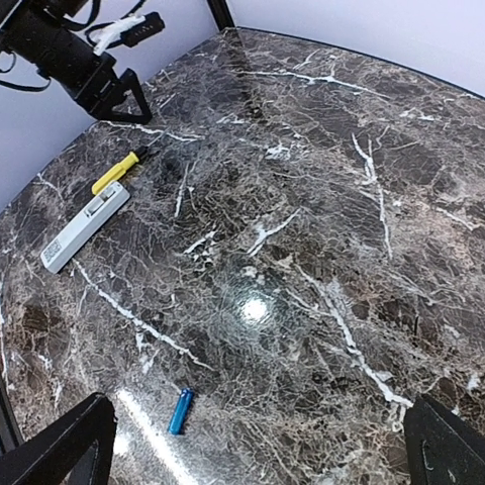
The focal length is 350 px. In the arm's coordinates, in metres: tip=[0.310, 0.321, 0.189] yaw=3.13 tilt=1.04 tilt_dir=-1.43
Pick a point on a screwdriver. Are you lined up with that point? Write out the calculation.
Screwdriver: pixel (133, 157)
Going straight down, the gripper lands at: (319, 432)
Gap right in the picture ≈ -0.230 m
Gap up in the picture ≈ 0.349 m
Picture right, in the arm's axes = (cos(yaw), sin(yaw)) = (cos(3.13), sin(3.13)) = (-1.000, 0.012)
Picture up, in the arm's axes = (-sin(yaw), cos(yaw)) = (-0.012, -1.000)
Move = gap right * picture right + gap up * picture up = -0.230 * (-1.000, 0.012) + 0.349 * (-0.012, -1.000) = (0.226, -0.352) m
New position = tip + move = (0.310, 0.321) + (0.226, -0.352) = (0.536, -0.031) m
Distance to move = sqrt(0.226^2 + (-0.352)^2) = 0.418 m
Lined up (within 0.02 m)? 0.418 >= 0.02, so no
